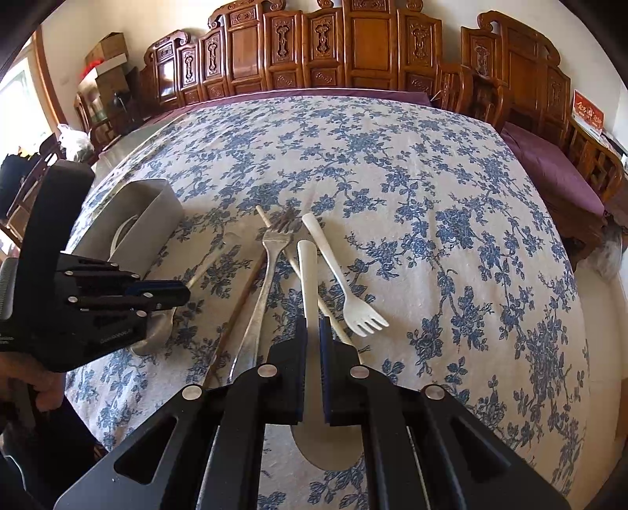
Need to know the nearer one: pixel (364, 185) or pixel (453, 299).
pixel (453, 299)
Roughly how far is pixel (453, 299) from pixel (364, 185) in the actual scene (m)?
0.173 meters
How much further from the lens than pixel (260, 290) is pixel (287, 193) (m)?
0.076 meters
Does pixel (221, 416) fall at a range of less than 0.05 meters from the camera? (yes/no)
no
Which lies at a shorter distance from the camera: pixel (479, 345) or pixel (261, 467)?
pixel (261, 467)
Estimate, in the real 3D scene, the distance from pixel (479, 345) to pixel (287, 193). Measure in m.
0.264 meters
